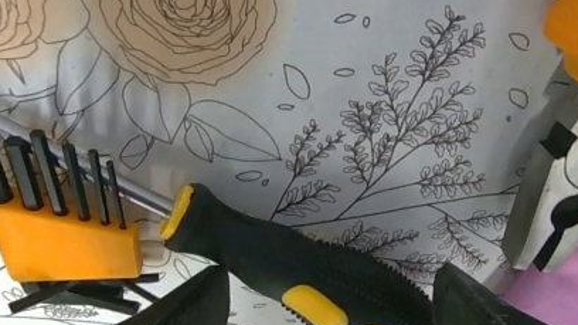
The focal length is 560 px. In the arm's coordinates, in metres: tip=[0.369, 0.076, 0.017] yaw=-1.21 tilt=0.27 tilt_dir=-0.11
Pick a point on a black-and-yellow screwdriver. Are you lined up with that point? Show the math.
Black-and-yellow screwdriver: pixel (357, 301)
Spot straight below the gripper: (329, 271)
Error right in the image ≈ 0.006 m
Error up in the image ≈ -0.001 m
Image right, in the arm's axes = (cos(yaw), sin(yaw)) = (cos(-1.21), sin(-1.21)) = (0.353, -0.936)
Image up, in the arm's axes = (-sin(yaw), cos(yaw)) = (0.936, 0.353)
Move = error right × image right + error up × image up = 0.006 × (0.353, -0.936) + (-0.001) × (0.936, 0.353) = (0.001, -0.006) m
New position = tip + move = (0.369, 0.076) + (0.001, -0.006) = (0.370, 0.070) m
Distance to move = √(0.001² + (-0.006)²) = 0.006 m
Lined up (within 0.02 m)? 0.006 < 0.02, so yes
